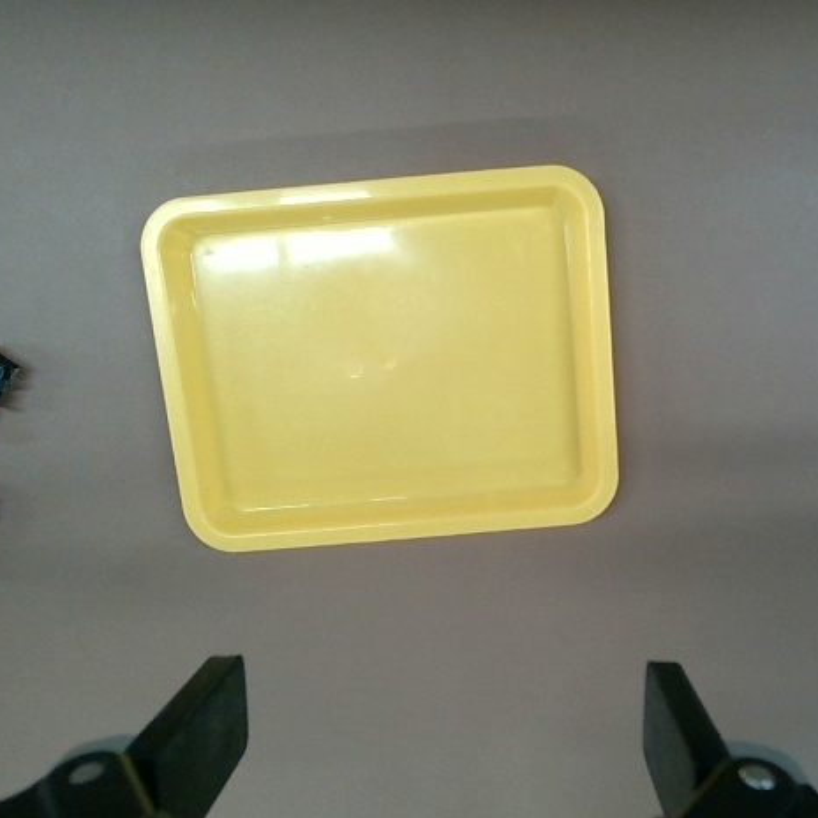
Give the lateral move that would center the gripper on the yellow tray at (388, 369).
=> 0.069 m left, roughly.
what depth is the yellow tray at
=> Looks like 0.530 m.
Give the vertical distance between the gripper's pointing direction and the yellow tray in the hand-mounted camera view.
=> Around 0.061 m up, I think.
